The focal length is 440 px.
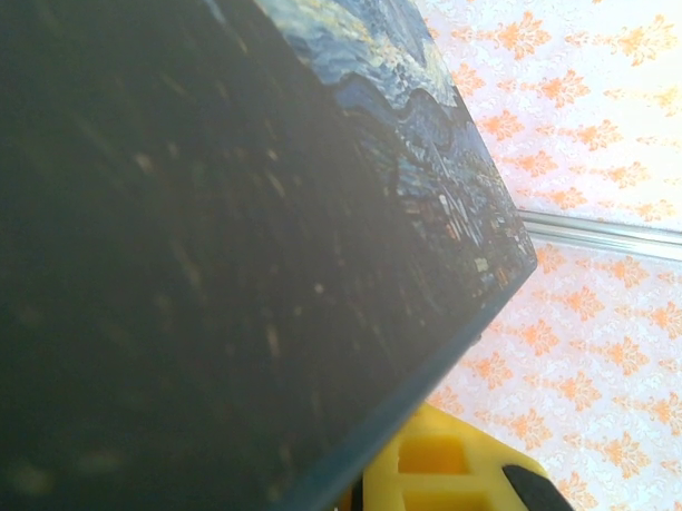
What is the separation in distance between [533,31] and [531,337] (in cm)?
44.5

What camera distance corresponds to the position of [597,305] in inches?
27.80

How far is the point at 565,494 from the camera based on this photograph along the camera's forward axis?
59.8 cm

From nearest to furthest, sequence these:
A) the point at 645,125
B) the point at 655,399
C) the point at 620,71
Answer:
the point at 620,71, the point at 645,125, the point at 655,399

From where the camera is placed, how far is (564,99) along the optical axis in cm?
55.6

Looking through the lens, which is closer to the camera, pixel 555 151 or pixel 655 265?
pixel 555 151

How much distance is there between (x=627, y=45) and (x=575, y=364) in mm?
444

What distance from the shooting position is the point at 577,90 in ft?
1.770

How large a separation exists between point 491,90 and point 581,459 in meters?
0.522

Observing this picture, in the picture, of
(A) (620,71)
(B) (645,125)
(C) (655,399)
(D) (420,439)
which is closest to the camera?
(D) (420,439)

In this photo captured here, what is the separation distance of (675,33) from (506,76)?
0.167 m

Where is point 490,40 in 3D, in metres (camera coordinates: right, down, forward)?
(0.177, -0.253, 0.515)

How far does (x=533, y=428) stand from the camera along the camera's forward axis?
0.641 meters

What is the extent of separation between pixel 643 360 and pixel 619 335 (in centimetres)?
4.5

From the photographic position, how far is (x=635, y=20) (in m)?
0.451

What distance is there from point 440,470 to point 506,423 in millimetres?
659

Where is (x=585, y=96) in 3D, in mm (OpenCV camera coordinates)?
(303, -197, 543)

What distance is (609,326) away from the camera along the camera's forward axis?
0.689 metres

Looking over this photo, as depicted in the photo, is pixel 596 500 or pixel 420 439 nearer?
pixel 420 439

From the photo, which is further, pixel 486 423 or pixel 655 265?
pixel 655 265

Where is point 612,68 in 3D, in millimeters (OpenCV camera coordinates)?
(311, -215, 502)

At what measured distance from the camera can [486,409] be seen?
0.662m

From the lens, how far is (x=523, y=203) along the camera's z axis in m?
0.761
